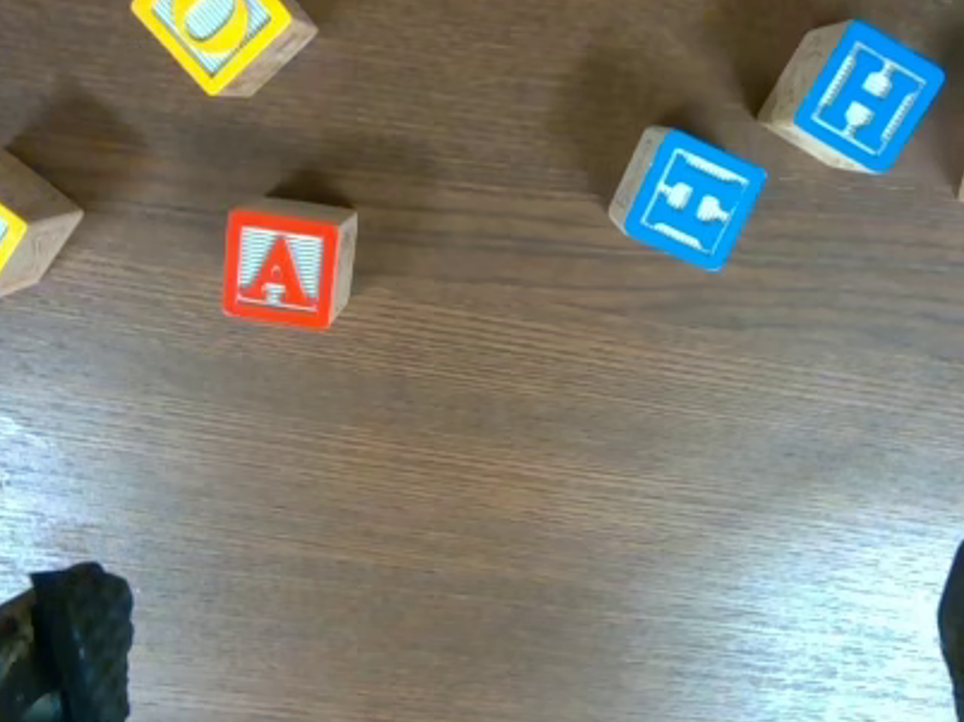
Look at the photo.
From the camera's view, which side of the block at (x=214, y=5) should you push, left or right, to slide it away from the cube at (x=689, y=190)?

right

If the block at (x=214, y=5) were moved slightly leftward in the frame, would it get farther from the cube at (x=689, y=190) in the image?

yes

